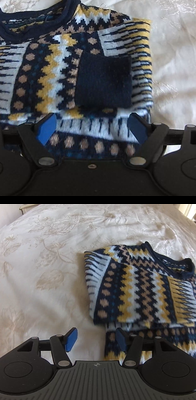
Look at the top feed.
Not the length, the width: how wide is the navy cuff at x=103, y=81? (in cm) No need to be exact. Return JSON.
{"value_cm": 7}

